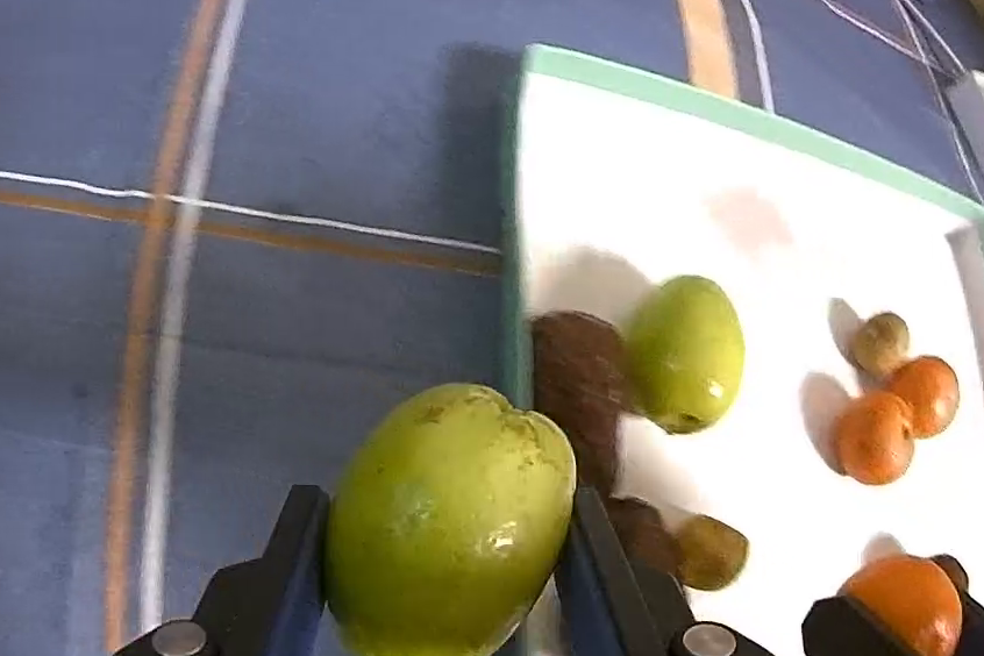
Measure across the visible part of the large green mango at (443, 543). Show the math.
True size ≈ 3.1 cm
Endpoints: (335, 486), (540, 595)
Apparent size = √((540 - 335)² + (595 - 486)²) = 232 px
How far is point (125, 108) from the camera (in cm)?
20.4
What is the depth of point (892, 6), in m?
0.404
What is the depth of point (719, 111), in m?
0.250
